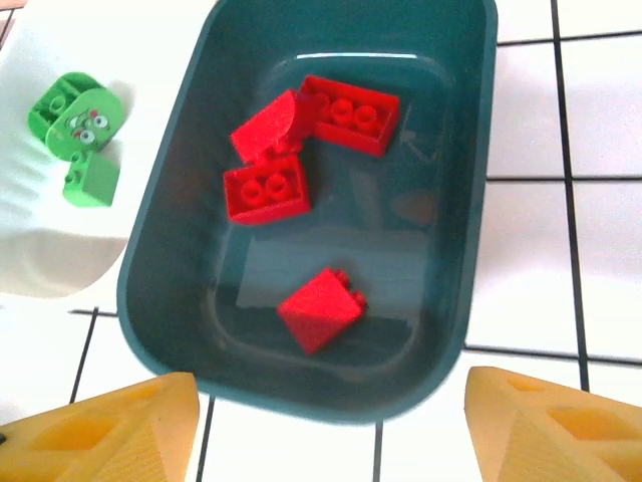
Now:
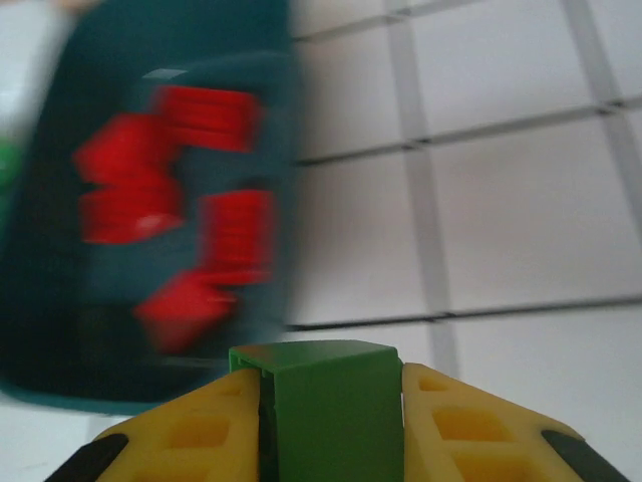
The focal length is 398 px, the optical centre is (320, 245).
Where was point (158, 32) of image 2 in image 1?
[318, 18]
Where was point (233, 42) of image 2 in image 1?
[391, 41]
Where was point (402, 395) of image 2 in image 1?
on the gripper
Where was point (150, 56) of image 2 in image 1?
[299, 39]
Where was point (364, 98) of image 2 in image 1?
[522, 124]
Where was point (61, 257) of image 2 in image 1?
[197, 234]
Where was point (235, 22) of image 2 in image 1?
[403, 22]
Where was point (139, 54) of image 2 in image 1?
[290, 36]
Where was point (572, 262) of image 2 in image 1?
out of view
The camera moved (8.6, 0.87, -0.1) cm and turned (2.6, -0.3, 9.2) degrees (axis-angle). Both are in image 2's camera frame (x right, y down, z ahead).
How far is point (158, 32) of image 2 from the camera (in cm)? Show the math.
Same point in image 1: (318, 18)
Lens distortion: small
Corrected for the turn = (318, 18) rotated by (-2.6, 0.3, -9.2) degrees = (286, 44)
Disparity in x = 286 − 158 = 128 px
Pixels from centre = 286 − 320 = -34 px
Depth = (focal length × move right − pixels from centre × move ahead) ÷ disparity = (398 × 8.6 − (-34) × (-0.1)) ÷ 128 = (3422.8 − 3.4) ÷ 128 = 3419.4 ÷ 128 = 26.7 cm
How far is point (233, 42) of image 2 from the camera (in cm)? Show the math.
Same point in image 1: (391, 41)
Lens distortion: small
Corrected for the turn = (391, 41) rotated by (-2.6, 0.3, -9.2) degrees = (360, 54)
Disparity in x = 360 − 233 = 127 px
Pixels from centre = 360 − 320 = 40 px
Depth = (focal length × move right − pixels from centre × move ahead) ÷ disparity = (398 × 8.6 − 40 × (-0.1)) ÷ 127 = (3422.8 − (-4)) ÷ 127 = 3426.8 ÷ 127 = 27.0 cm
